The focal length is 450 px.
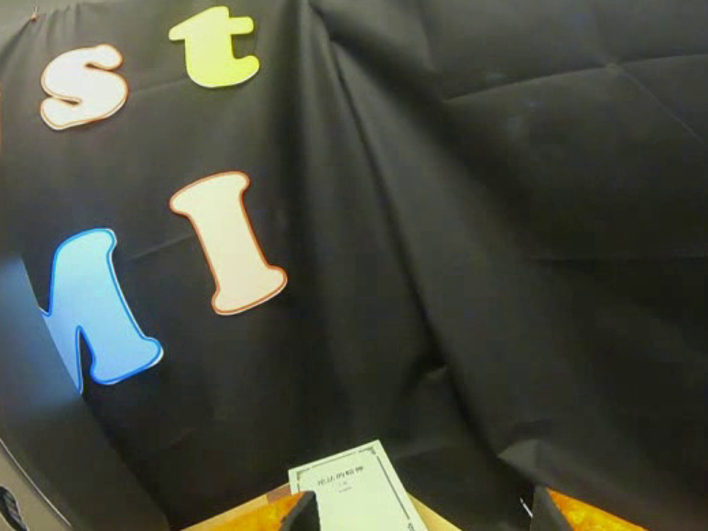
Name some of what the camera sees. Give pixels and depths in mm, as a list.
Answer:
- books (361,519): 473 mm

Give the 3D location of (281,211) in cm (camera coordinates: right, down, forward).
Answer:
(-15.1, -12.7, 88.0)

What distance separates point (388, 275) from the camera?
35.14 inches

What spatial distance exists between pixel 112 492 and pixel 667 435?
38.34 inches

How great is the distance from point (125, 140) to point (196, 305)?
390 millimetres

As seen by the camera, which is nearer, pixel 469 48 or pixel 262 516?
pixel 262 516

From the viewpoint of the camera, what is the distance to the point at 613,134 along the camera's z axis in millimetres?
557

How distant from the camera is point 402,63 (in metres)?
0.773

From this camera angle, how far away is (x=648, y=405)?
64.5cm

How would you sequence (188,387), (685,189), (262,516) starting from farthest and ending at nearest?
(188,387), (685,189), (262,516)

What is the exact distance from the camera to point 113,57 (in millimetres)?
712

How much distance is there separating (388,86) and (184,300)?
2.021 ft

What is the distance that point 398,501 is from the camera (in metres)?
0.484

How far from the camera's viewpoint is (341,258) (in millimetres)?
881

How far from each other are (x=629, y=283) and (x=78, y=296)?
944 mm

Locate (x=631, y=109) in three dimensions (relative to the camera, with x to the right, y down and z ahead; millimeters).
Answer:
(401, -287, 523)

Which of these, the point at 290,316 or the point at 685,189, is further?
the point at 290,316

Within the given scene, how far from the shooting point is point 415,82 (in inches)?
30.41
